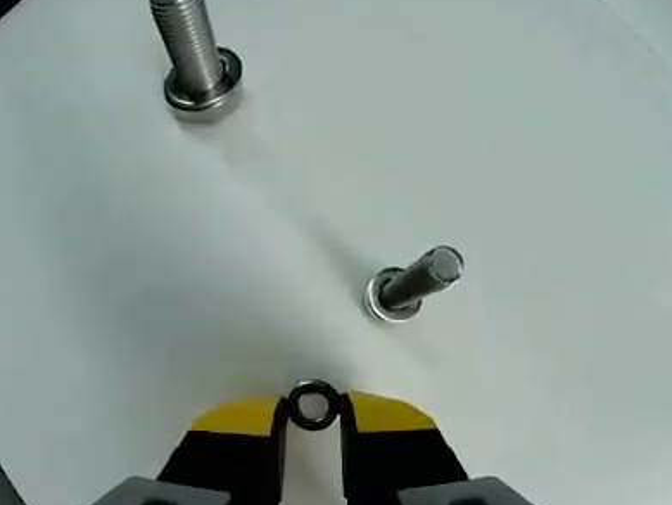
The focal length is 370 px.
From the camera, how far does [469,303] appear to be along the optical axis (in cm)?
13.8

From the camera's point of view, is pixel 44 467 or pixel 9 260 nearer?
pixel 44 467

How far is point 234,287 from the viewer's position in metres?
0.13

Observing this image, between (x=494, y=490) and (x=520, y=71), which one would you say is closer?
(x=494, y=490)

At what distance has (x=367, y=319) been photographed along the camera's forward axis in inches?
5.25

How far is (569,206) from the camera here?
0.507 feet

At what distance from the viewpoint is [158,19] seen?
97 millimetres

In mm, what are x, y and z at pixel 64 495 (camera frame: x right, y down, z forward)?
(-114, 111, 100)

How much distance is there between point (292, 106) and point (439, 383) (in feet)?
0.43

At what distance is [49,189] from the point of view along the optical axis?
0.444 ft

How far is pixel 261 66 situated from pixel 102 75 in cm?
9.3

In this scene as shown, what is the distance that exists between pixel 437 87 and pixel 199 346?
0.526ft

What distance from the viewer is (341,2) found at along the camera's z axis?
178 millimetres

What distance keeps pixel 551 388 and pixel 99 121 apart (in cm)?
24.7

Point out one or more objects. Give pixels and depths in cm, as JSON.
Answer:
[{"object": "washer", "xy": [313, 405], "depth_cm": 12.3}, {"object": "smaller stud", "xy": [417, 284], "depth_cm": 9.0}, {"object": "table", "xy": [501, 47], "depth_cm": 18.0}]

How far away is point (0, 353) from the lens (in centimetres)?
11.3

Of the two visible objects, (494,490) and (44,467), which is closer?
(494,490)

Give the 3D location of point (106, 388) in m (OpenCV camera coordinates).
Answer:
(-0.089, 0.056, 0.117)
